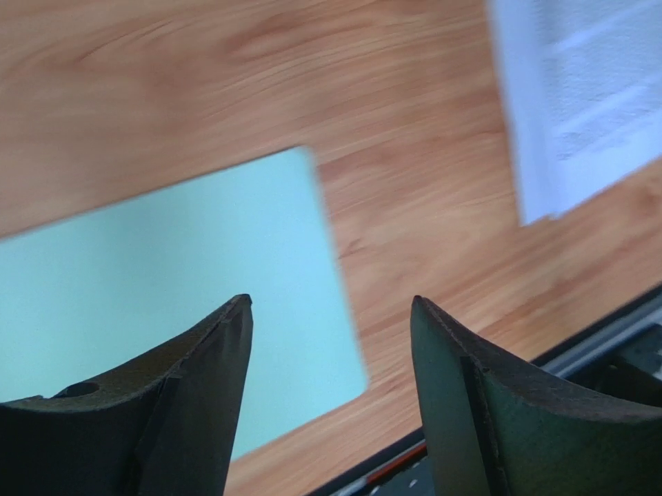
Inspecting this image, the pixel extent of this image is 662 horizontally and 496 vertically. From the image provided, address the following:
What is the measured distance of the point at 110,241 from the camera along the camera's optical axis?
280mm

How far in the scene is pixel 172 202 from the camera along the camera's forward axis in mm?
288

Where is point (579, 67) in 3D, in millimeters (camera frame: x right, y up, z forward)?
(219, 159, 391)

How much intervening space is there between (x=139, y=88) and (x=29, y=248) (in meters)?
0.115

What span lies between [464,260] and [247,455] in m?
0.247

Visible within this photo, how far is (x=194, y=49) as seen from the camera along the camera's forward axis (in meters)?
0.270

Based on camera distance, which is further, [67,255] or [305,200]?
[305,200]

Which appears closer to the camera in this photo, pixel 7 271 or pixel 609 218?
pixel 7 271

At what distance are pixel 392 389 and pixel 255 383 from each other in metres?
0.131

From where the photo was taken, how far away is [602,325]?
0.505 m

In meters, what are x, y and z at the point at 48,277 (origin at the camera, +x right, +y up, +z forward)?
(-0.172, -0.018, 0.272)

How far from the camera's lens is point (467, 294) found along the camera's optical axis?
410mm

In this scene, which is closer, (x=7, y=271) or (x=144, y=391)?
(x=144, y=391)

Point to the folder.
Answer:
(93, 279)

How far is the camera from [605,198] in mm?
450

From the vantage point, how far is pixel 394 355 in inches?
15.55

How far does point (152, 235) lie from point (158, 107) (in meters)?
0.080

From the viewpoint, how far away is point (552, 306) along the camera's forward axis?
461mm
